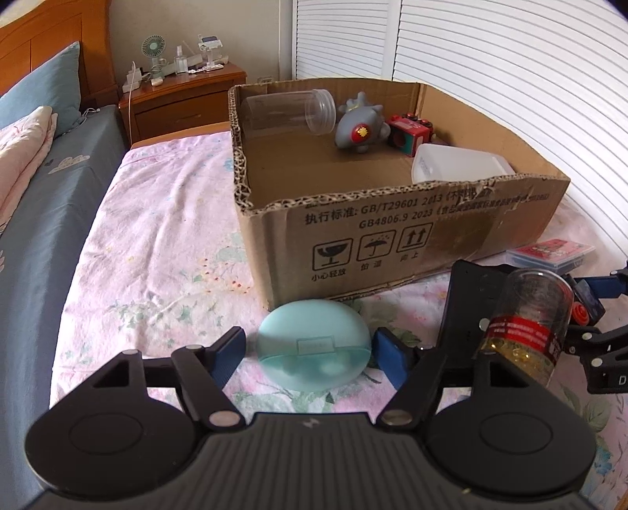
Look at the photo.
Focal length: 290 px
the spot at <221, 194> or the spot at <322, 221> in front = the spot at <322, 221>
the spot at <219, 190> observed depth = 25.6 centimeters
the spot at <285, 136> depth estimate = 29.3 centimeters
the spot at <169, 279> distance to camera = 18.6 centimeters
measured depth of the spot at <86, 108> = 76.3 centimeters
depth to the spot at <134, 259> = 19.9 centimeters
